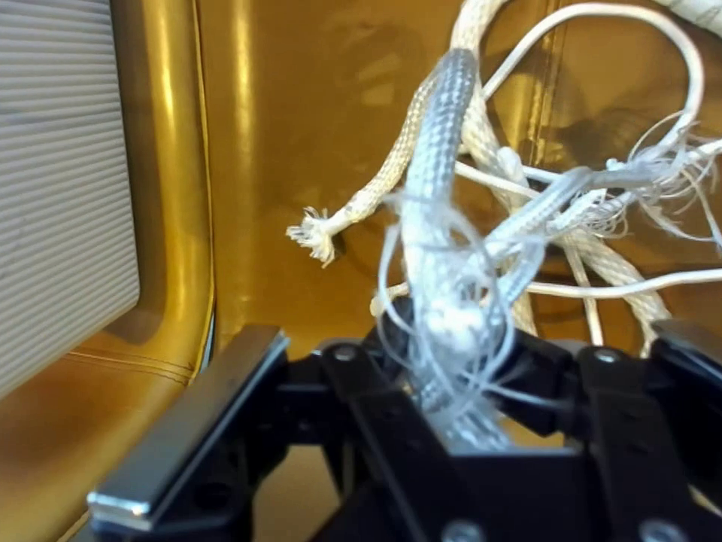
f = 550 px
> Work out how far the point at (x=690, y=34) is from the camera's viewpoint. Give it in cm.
around 29.8 cm
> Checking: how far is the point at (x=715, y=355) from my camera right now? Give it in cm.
around 12.4 cm
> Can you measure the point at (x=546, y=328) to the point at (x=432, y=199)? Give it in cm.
around 23.9 cm
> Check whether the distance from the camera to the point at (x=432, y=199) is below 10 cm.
no
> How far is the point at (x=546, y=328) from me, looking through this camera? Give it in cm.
around 36.7 cm
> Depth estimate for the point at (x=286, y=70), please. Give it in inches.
around 13.9 in
